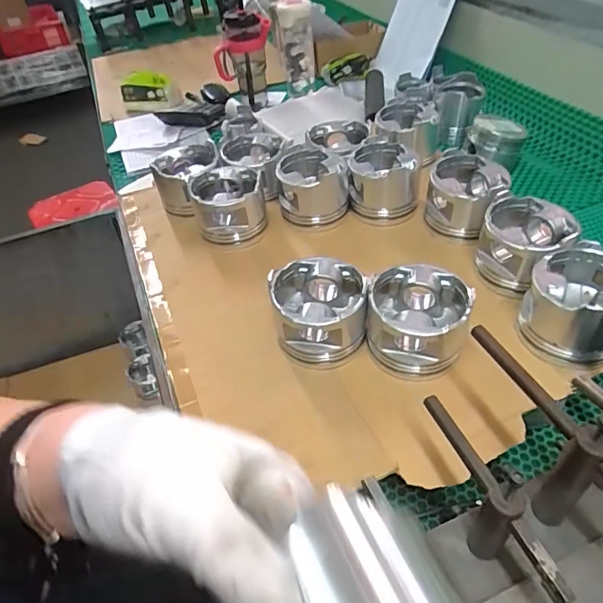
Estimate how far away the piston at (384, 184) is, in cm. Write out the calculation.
Edge pixels: (378, 137), (378, 220)
True size ~ 12.0 cm
Size in pixels = 220 - 137 = 83 px
Focal length ~ 470 px
Distance from the camera = focal length * true size / size in pixels = 470 * 12.0 / 83 = 68.0 cm
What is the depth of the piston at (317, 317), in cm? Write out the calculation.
Edge pixels: (317, 257), (317, 364)
True size ~ 11.6 cm
Size in pixels = 364 - 257 = 107 px
Distance from the camera = focal length * true size / size in pixels = 470 * 11.6 / 107 = 51.0 cm
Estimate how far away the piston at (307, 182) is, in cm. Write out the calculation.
Edge pixels: (309, 147), (309, 227)
True size ~ 11.4 cm
Size in pixels = 227 - 147 = 80 px
Distance from the camera = focal length * true size / size in pixels = 470 * 11.4 / 80 = 67.0 cm
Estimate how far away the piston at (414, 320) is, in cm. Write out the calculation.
Edge pixels: (421, 264), (421, 376)
True size ~ 11.7 cm
Size in pixels = 376 - 264 = 112 px
Distance from the camera = focal length * true size / size in pixels = 470 * 11.7 / 112 = 49.1 cm
